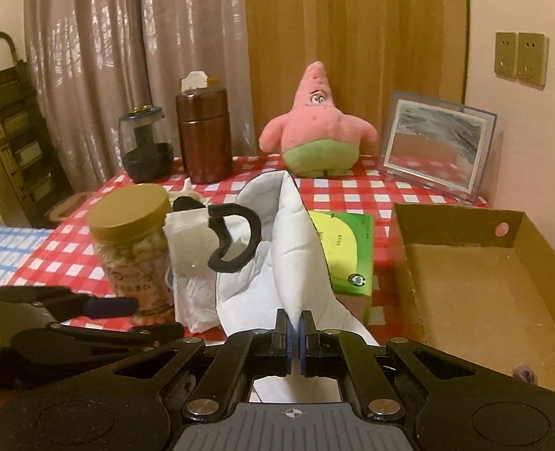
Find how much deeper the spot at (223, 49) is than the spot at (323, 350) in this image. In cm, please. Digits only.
133.3
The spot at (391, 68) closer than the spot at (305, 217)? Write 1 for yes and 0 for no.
0
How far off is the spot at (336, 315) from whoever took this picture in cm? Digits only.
15.8
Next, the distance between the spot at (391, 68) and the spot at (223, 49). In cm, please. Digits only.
114.2
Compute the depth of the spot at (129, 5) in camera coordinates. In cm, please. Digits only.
124.4
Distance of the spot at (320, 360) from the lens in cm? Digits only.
9.4
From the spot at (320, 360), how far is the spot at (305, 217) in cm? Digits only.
10.6
